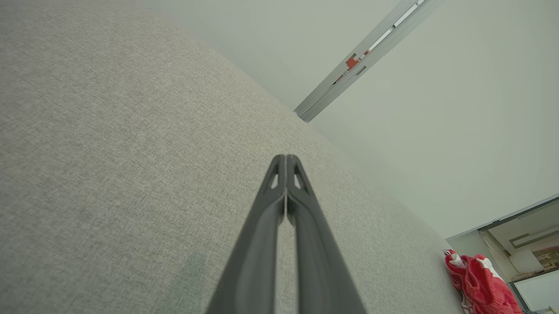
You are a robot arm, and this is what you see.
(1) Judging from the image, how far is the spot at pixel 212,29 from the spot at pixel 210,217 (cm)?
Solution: 63.6
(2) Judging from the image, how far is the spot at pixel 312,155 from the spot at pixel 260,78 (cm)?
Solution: 44.3
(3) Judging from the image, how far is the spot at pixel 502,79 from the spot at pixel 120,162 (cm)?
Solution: 92.2
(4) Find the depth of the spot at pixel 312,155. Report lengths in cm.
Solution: 35.4
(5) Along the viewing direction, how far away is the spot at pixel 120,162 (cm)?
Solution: 16.4
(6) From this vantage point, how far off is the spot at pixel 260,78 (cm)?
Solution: 70.5
